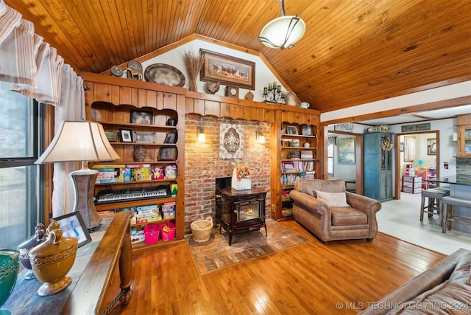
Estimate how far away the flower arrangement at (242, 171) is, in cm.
293.2
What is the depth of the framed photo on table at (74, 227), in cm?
115.8
